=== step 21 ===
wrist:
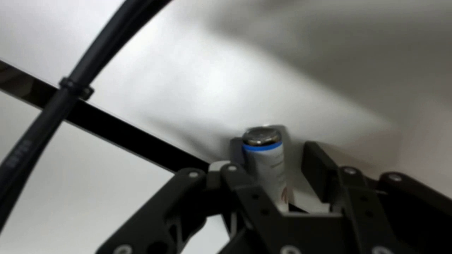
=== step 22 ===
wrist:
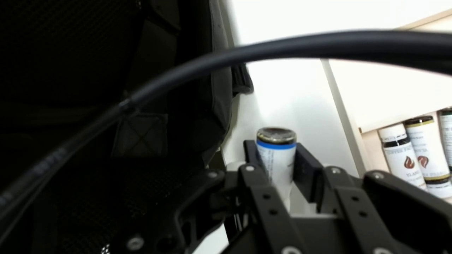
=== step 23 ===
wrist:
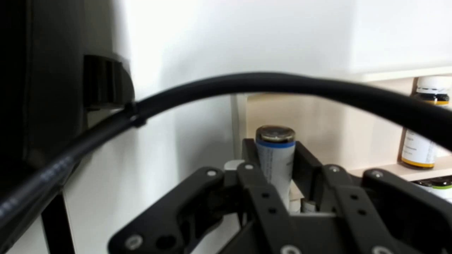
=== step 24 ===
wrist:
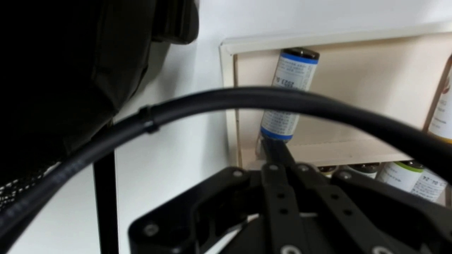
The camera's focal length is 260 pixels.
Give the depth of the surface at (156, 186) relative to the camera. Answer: Approx. 23.3 centimeters
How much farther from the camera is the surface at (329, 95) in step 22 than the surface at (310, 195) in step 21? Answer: 9.8 centimeters
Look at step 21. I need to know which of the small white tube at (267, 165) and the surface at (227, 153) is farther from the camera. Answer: The surface at (227, 153)
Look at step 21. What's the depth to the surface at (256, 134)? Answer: Approx. 16.1 centimeters
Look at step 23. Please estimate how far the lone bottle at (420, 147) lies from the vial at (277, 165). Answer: Approx. 14.2 centimeters
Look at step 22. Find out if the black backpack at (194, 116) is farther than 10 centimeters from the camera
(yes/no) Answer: Yes
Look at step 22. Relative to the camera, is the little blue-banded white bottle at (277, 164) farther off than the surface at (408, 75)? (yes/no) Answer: No
